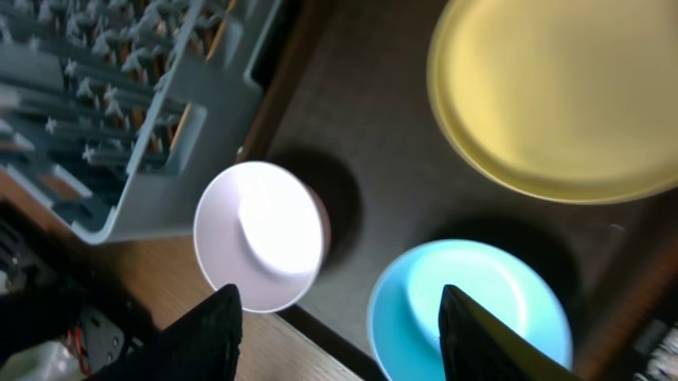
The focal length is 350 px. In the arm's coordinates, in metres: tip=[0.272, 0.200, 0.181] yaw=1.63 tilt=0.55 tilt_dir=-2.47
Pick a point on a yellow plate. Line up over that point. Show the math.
Yellow plate: at (554, 69)
Going straight down, the gripper lands at: (417, 236)
Gap right in the image: about 0.095 m
Gap up in the image: about 0.122 m
Image right, in the arm's axes = (cos(yaw), sin(yaw)) = (cos(1.63), sin(1.63)) = (-0.059, 0.998)
Image up, in the arm's axes = (-sin(yaw), cos(yaw)) = (-0.998, -0.059)
Move = gap right * image right + gap up * image up = 0.095 * (-0.059, 0.998) + 0.122 * (-0.998, -0.059) = (-0.127, 0.088) m
Goal = tip + move = (0.272, 0.200) + (-0.127, 0.088) = (0.145, 0.288) m
Distance to move = sqrt((-0.127)^2 + 0.088^2) = 0.155 m
Lined up before moving (within 0.02 m)? 0.155 >= 0.02, so no
